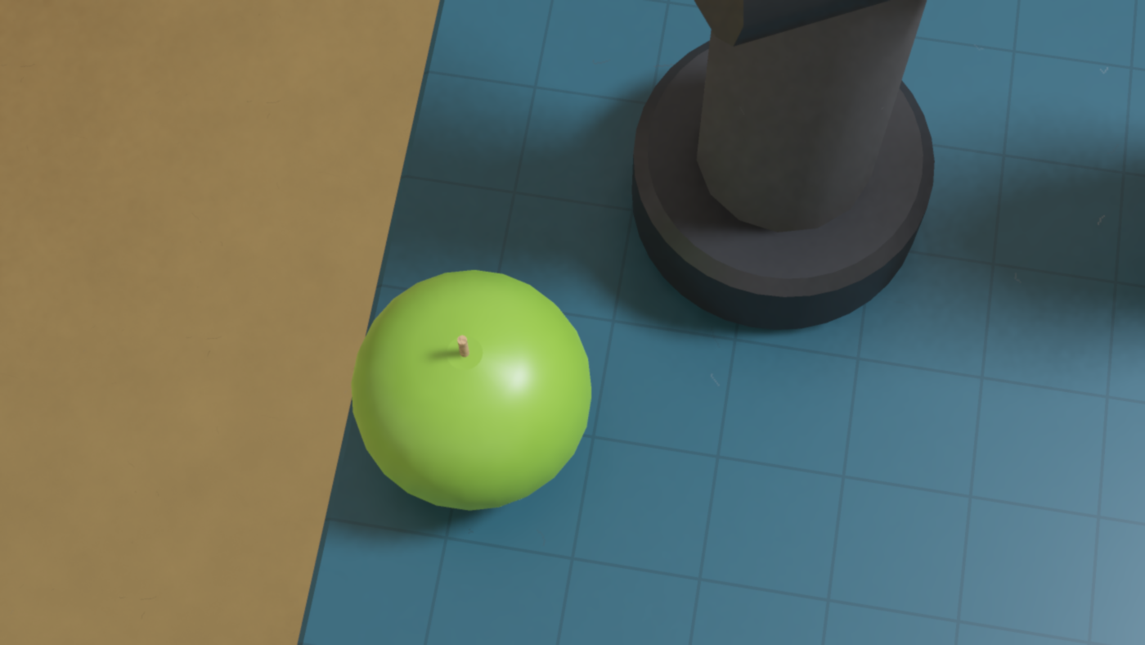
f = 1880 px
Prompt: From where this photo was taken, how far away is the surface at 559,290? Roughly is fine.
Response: 0.58 m

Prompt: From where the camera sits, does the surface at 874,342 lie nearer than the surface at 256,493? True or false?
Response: True

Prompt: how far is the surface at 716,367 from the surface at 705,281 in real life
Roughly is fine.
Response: 0.03 m

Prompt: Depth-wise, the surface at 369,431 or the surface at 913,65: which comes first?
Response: The surface at 369,431

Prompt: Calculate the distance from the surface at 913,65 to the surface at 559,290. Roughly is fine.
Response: 0.14 m

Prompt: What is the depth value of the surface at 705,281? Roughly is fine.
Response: 0.55 m

